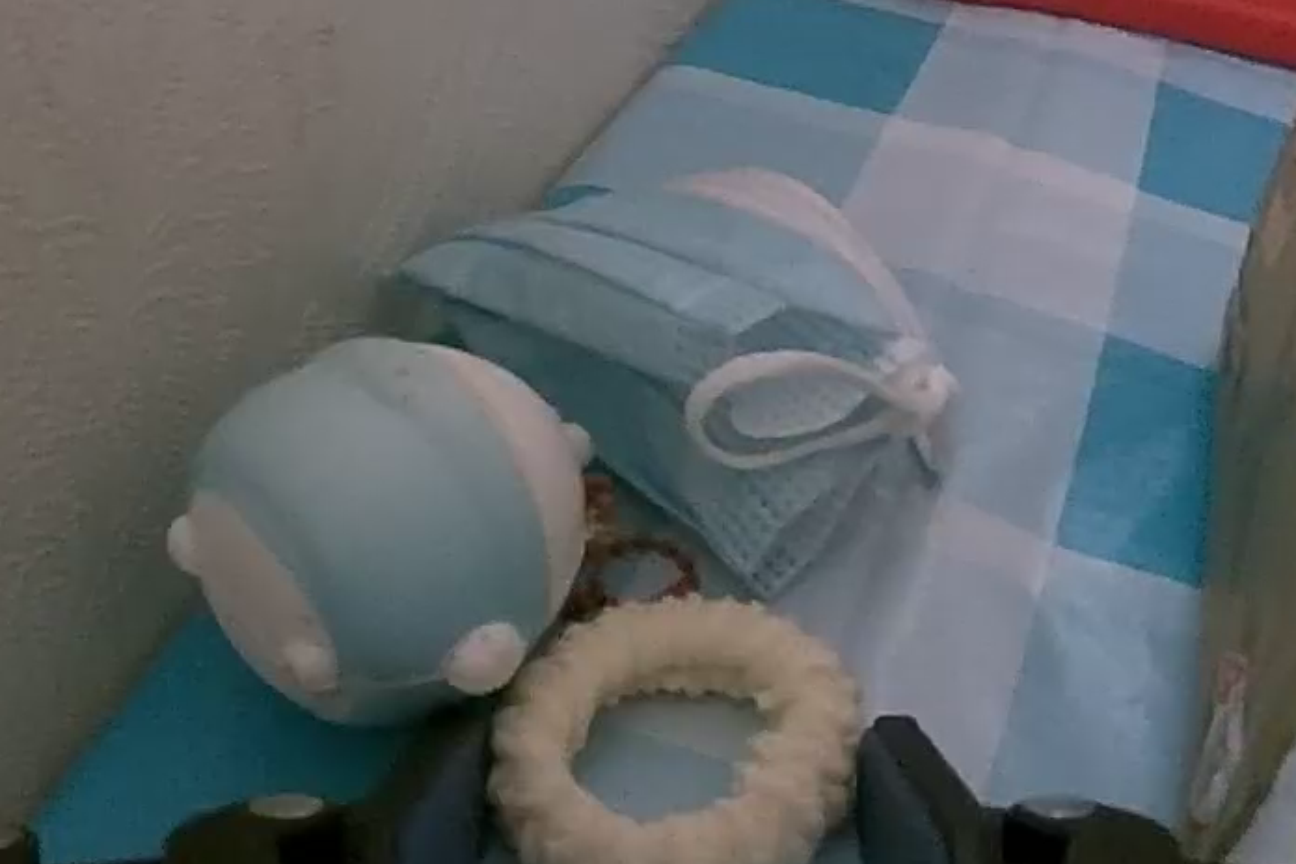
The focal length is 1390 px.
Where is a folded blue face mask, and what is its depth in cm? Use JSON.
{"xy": [693, 358], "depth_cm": 17.5}
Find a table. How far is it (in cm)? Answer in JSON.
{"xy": [1045, 358], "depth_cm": 24.8}
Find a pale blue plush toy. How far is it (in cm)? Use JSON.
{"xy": [380, 529], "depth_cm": 15.5}
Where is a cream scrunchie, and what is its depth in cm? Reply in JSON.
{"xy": [673, 762], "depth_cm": 17.6}
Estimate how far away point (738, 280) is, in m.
0.188
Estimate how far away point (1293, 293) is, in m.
0.189
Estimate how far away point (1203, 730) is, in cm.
16.9
